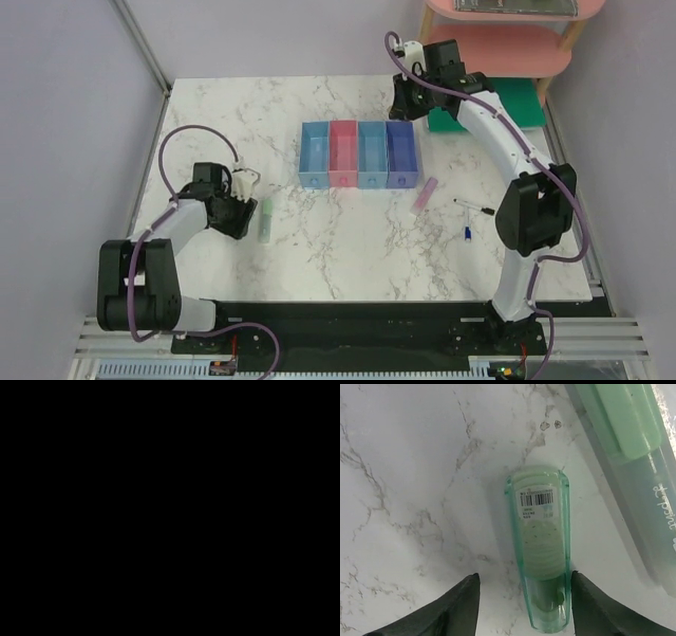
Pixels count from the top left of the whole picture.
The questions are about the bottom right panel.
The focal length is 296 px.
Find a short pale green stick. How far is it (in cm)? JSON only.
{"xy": [538, 551], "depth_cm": 12.9}
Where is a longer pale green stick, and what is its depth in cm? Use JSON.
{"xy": [644, 475], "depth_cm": 11.4}
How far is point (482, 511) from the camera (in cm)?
13.7
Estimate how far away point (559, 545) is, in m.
0.13
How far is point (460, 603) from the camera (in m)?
0.11
